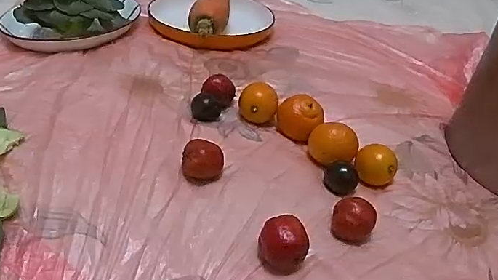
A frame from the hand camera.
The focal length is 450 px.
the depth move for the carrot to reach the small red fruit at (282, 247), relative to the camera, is closer
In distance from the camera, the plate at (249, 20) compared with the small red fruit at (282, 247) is farther.
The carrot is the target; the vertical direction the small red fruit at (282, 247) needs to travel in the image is up.
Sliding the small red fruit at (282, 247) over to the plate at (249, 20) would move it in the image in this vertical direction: up.
